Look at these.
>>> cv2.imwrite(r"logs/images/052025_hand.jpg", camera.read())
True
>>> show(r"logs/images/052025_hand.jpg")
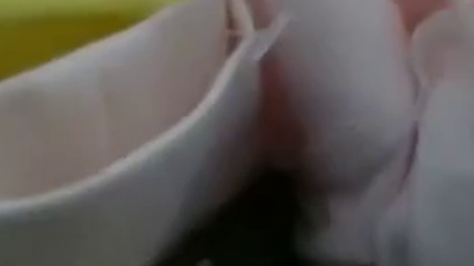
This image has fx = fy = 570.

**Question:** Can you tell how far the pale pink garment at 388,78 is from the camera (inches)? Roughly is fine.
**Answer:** ~3 inches

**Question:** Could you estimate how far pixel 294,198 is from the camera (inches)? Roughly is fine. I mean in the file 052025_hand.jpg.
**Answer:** ~4 inches

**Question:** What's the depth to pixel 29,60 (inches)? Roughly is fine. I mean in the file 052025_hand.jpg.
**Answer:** ~5 inches

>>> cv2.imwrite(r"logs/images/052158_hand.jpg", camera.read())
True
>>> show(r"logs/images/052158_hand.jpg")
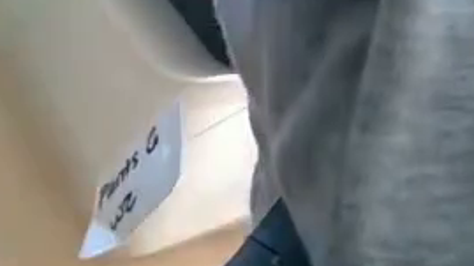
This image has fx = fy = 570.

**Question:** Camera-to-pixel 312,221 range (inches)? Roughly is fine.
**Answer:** ~3 inches

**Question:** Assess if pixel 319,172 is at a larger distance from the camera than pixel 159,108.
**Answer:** no

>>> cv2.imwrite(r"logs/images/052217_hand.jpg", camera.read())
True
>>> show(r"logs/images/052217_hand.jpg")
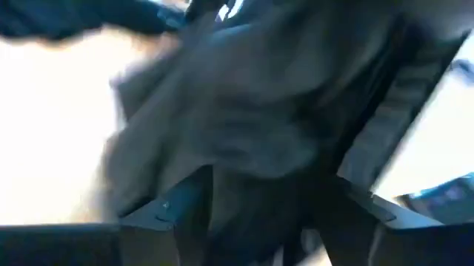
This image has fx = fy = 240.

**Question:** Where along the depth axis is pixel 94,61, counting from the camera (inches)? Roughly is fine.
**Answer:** ~12 inches

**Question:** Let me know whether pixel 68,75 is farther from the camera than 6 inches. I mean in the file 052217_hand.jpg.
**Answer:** yes

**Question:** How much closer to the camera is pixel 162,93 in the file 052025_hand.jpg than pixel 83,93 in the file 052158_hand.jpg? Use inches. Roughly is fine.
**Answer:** 14 inches

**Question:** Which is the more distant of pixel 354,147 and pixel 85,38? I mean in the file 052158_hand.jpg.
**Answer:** pixel 85,38

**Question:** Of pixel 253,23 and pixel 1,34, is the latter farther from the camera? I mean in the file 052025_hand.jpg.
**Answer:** yes

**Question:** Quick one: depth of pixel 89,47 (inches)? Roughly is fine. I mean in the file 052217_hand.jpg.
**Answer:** ~12 inches

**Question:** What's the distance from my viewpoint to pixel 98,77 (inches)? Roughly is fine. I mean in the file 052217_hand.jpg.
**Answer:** ~11 inches

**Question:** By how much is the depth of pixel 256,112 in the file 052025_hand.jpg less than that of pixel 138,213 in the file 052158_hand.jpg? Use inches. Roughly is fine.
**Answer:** 12 inches

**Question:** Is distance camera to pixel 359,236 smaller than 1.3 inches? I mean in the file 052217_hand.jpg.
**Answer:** no

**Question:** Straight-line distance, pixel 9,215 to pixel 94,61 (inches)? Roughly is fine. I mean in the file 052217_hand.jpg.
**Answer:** ~8 inches

